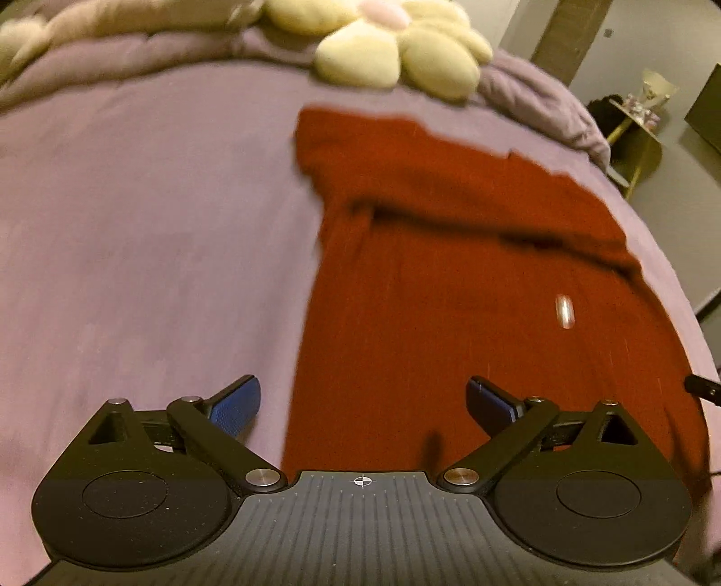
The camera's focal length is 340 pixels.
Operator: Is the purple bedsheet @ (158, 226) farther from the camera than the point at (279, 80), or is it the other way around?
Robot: The point at (279, 80)
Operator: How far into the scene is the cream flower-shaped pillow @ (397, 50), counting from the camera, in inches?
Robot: About 21.3in
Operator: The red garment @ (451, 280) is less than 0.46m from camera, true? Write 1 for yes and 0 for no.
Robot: 1
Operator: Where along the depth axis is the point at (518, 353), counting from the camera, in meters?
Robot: About 0.212m
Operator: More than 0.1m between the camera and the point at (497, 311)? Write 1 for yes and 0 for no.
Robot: 1
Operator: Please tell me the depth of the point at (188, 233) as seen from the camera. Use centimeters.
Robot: About 22.5cm
